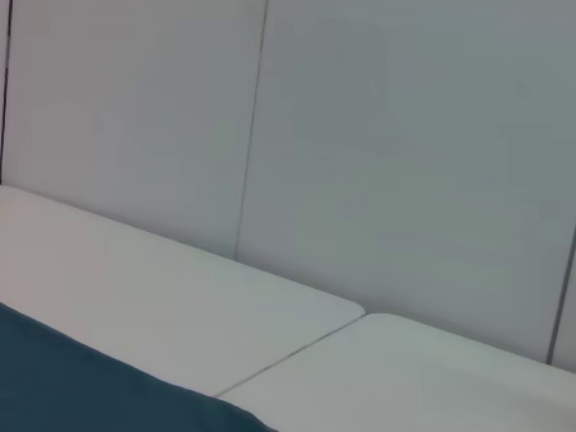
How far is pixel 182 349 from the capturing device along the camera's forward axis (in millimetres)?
683

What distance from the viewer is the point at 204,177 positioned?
3.223 feet

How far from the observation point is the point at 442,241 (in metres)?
0.83

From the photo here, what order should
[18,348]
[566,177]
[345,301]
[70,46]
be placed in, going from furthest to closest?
[70,46] > [345,301] > [566,177] > [18,348]

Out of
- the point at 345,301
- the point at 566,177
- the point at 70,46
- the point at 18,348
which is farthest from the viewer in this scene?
the point at 70,46

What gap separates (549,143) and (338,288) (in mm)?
293

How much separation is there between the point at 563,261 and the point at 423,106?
0.22m

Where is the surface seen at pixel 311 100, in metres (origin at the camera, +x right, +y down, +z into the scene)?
(0.027, -0.134, 0.892)

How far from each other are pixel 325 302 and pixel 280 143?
0.20 m

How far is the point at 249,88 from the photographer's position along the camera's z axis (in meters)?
0.93

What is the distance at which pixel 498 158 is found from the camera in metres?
0.79

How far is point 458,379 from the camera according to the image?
2.315 ft

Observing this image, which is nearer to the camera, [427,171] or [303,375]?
[303,375]

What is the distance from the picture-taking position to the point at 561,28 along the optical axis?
0.74 meters

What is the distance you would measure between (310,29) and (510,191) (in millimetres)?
291

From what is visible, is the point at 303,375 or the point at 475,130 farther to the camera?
the point at 475,130

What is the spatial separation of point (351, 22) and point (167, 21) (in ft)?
0.83

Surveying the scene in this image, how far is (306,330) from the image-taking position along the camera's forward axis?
2.527 feet

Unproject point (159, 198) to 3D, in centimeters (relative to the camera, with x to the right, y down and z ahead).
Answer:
(-16.6, -2.3, 102.1)

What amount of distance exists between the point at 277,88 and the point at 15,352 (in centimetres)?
43.6

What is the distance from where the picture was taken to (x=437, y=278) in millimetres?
840

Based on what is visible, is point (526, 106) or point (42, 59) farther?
point (42, 59)

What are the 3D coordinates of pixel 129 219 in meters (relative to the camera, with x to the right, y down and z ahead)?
(-0.210, 0.005, 1.046)
